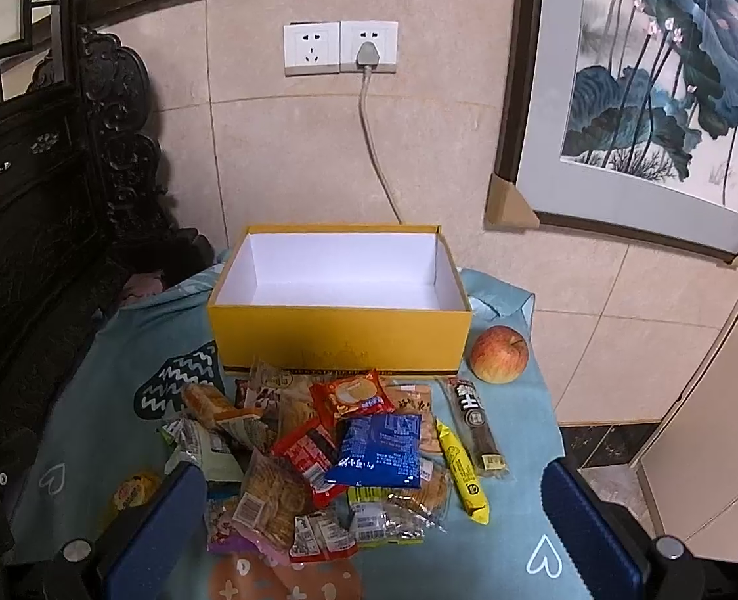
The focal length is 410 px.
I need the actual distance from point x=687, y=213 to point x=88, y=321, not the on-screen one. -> 1086 mm
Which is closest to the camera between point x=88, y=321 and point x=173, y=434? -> point x=173, y=434
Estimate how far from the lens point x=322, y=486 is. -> 371 mm
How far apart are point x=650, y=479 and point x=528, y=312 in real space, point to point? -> 963 mm
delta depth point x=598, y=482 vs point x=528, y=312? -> 452 mm
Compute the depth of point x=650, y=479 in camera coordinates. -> 1041 mm
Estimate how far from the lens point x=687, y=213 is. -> 606 mm
